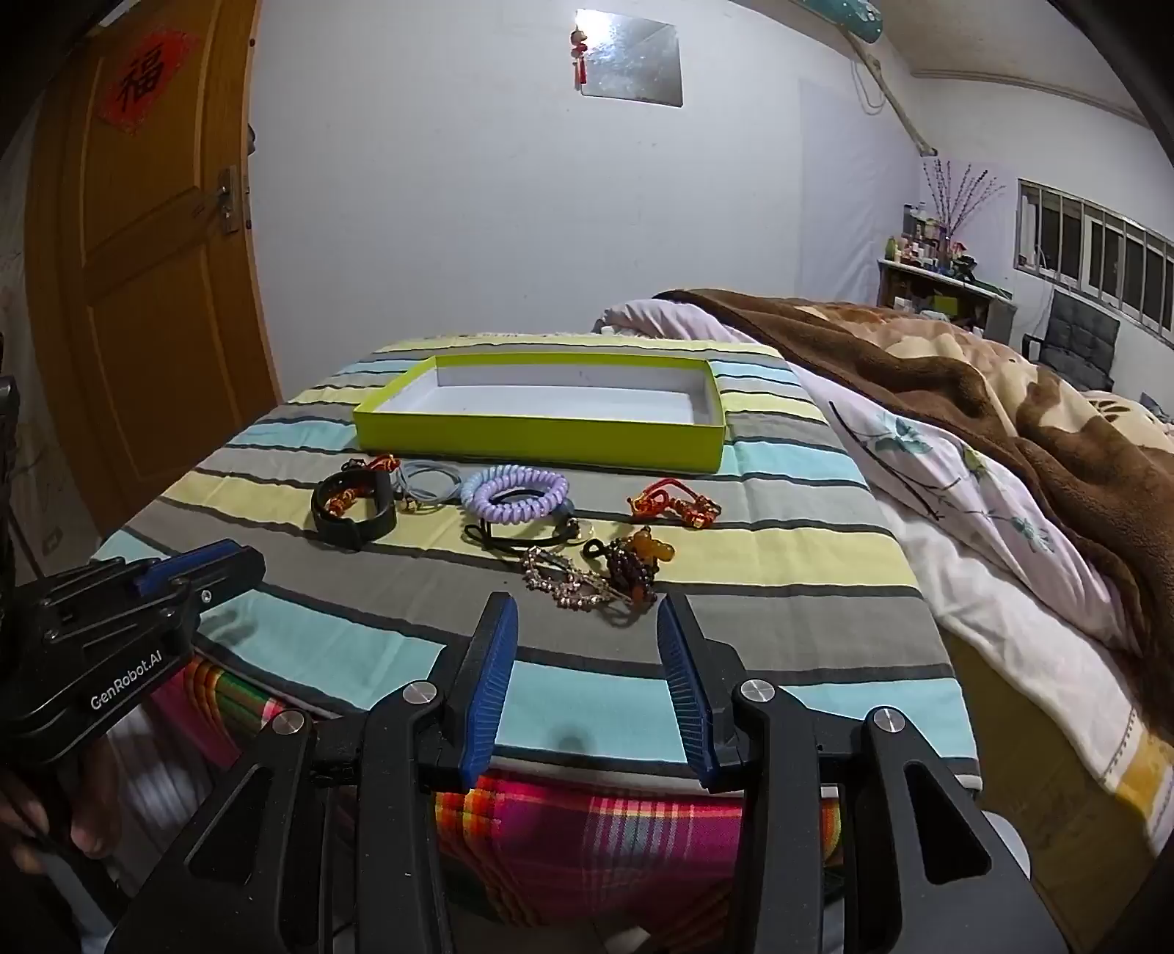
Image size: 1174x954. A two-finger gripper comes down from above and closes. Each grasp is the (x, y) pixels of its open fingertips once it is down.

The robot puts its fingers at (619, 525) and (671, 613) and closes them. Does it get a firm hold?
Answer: Yes

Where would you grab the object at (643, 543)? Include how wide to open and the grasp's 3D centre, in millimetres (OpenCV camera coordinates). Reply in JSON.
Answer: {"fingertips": [[564, 563], [710, 556]], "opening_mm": 71, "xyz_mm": [26, 32, 213]}

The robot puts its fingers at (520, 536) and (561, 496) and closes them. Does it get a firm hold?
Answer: No

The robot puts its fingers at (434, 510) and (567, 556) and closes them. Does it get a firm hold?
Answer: No

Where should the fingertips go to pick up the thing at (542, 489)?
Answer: [[455, 517], [587, 500]]

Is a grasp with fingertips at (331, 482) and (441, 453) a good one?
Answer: No

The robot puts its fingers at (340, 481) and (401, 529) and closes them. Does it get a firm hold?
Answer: Yes

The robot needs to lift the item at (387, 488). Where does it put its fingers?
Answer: [[306, 514], [412, 493]]

